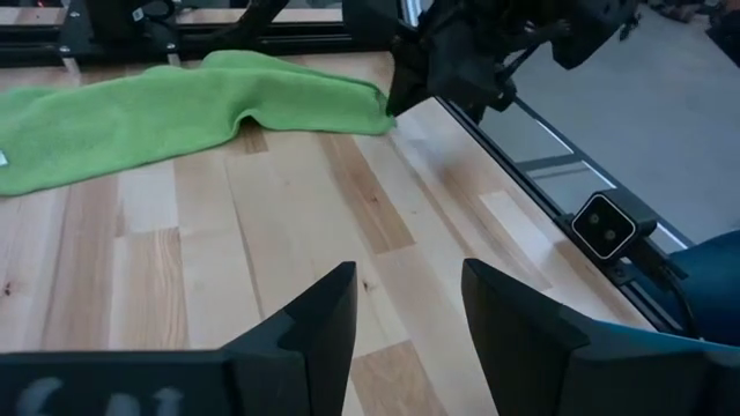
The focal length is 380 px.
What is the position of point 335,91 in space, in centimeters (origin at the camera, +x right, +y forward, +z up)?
(-4.2, 41.5, 13.3)

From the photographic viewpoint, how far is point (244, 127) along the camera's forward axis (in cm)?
39.7

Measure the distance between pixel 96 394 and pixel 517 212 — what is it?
14.26 inches

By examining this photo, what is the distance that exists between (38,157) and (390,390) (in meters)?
0.35

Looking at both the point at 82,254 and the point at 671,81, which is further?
the point at 671,81

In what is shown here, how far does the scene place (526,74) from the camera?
2.73m

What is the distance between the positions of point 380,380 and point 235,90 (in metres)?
0.31

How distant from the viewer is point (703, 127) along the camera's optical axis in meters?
2.48

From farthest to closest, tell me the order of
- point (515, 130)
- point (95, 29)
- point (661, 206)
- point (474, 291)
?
1. point (515, 130)
2. point (661, 206)
3. point (95, 29)
4. point (474, 291)

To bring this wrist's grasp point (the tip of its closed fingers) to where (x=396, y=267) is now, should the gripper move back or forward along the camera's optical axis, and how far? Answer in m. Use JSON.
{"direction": "forward", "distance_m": 0.184}

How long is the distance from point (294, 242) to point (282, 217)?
2.8 cm

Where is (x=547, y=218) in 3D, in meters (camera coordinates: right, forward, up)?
(0.166, 0.356, -0.007)

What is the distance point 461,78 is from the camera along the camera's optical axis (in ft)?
0.96

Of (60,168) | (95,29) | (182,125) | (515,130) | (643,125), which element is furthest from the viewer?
(643,125)

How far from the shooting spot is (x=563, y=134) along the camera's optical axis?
217.5 cm

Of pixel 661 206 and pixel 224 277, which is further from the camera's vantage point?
pixel 661 206

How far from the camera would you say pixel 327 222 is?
318 millimetres

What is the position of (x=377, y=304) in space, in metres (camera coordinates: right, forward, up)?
(0.003, 0.269, -0.067)

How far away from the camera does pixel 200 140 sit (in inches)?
14.41

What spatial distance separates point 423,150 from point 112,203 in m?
0.29

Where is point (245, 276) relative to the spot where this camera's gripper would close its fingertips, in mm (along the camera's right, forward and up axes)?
(-102, 161, -28)

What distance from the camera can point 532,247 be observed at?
0.33m

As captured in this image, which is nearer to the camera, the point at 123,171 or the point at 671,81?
the point at 123,171

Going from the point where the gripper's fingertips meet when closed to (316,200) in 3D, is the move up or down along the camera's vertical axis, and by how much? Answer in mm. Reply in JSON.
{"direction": "up", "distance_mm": 29}

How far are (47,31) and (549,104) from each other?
2.56m

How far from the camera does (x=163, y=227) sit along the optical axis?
0.29 metres

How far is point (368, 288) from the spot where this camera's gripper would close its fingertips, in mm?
172
